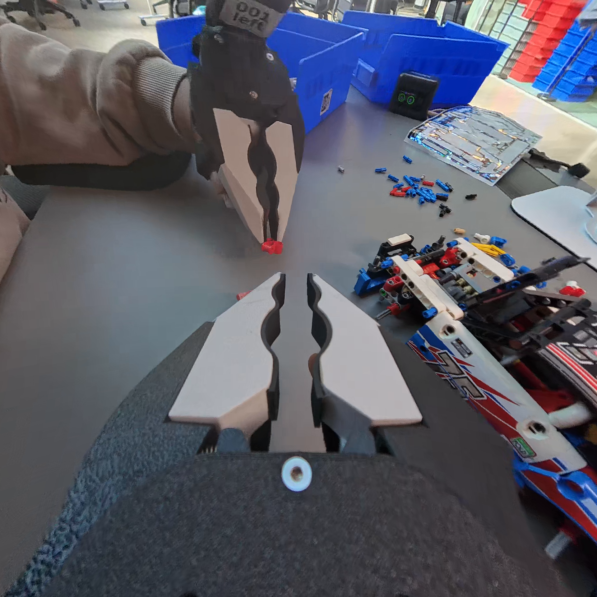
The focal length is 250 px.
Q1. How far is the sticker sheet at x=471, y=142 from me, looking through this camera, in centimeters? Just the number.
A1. 41.3

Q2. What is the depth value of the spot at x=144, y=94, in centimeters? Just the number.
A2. 23.8

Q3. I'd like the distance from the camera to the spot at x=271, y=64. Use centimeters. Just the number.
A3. 20.2

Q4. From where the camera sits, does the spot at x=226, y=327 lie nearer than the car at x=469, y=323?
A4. yes

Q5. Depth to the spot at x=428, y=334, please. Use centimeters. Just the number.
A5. 17.4

